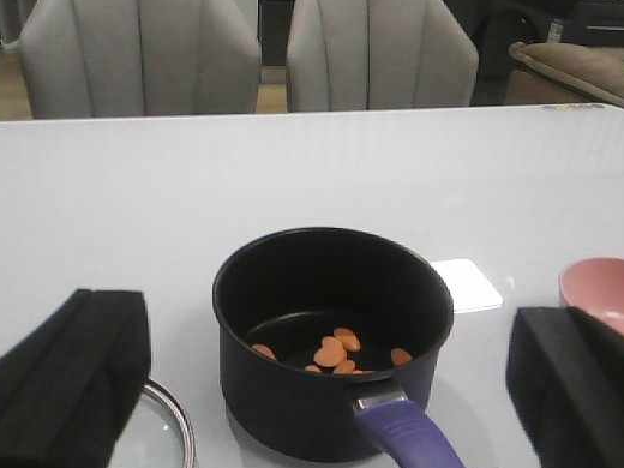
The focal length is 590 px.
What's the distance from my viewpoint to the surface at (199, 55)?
4.2 ft
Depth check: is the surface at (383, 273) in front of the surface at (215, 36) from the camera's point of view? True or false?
True
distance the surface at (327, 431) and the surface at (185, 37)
3.6 ft
